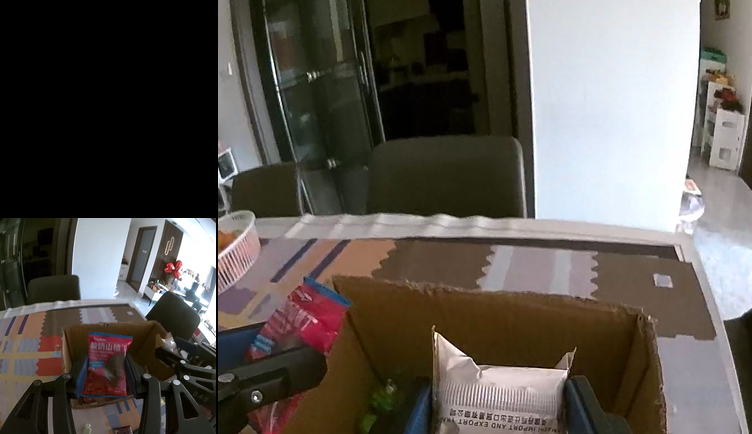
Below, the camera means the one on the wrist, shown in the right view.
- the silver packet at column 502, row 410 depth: 9.7 cm
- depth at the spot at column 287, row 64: 155.5 cm
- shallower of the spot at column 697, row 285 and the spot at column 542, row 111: the spot at column 697, row 285
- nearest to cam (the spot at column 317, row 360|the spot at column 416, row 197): the spot at column 317, row 360
